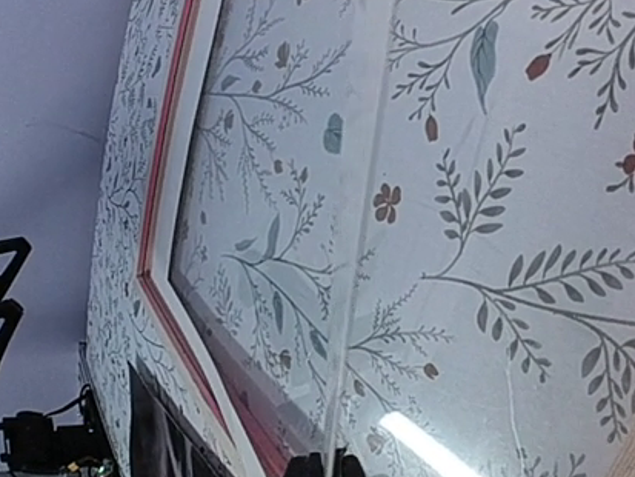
Find the distance between the surface at <345, 153> and the camera.
(1) 0.23 m
(2) 0.15 m
1
Measure the straight-line distance from the surface at <339, 137> to the surface at <152, 288>.
(1) 0.18 m
(2) 0.27 m
2
Based on this photo, what's the distance between the surface at <237, 226> and the surface at <563, 20>?
(1) 0.23 m
(2) 0.07 m
(3) 0.13 m
1
The surface at <345, 153> from the surface at <606, 363>, distance?
(1) 0.15 m
(2) 0.08 m
(3) 0.27 m
1
